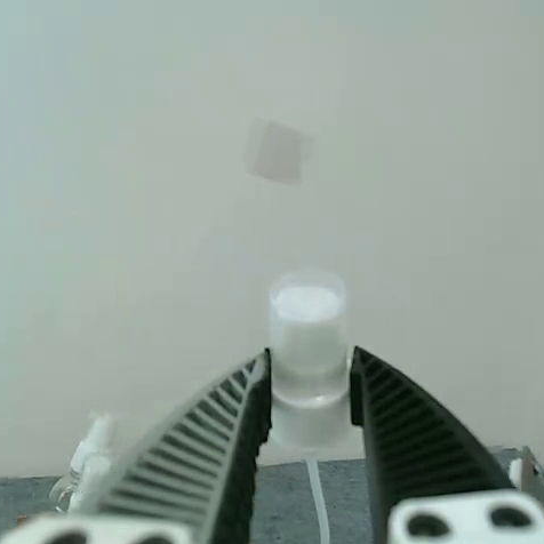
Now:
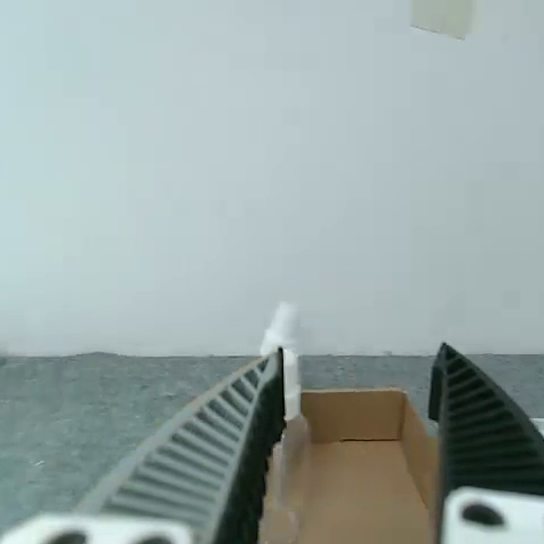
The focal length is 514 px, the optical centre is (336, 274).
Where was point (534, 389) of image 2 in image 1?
[345, 498]
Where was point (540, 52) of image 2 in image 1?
[346, 204]
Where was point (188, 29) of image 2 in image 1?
[29, 147]
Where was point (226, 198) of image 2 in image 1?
[47, 308]
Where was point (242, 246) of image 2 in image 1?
[59, 358]
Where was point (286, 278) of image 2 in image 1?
[104, 392]
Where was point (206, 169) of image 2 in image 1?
[28, 278]
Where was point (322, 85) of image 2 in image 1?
[160, 210]
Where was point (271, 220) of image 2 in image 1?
[94, 331]
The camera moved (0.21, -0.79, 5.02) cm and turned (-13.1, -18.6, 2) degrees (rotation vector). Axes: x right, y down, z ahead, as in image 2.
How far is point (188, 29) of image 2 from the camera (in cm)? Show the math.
Same point in image 1: (29, 147)
Lens distortion: small
Corrected for the turn = (29, 147) rotated by (13.1, 18.6, -2) degrees = (204, 46)
Parallax in y = 46 - 29 = 17 px
Pixels from centre = 46 - 274 = -228 px
Depth = (focal length * move down - pixels from centre * move ahead) / parallax = (514 * (-0.79) - (-228) * 5.02) / 17 = (-406.06 - (-1144.56)) / 17 = 738.5 / 17 = 43.4 cm
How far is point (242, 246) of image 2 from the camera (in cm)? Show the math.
Same point in image 1: (59, 358)
Lens distortion: small
Corrected for the turn = (59, 358) rotated by (13.1, 18.6, -2) degrees = (251, 242)
Parallax in x = 251 - 242 = 9 px, too small to triangulate
Depth by eye ≈ 52.7 cm
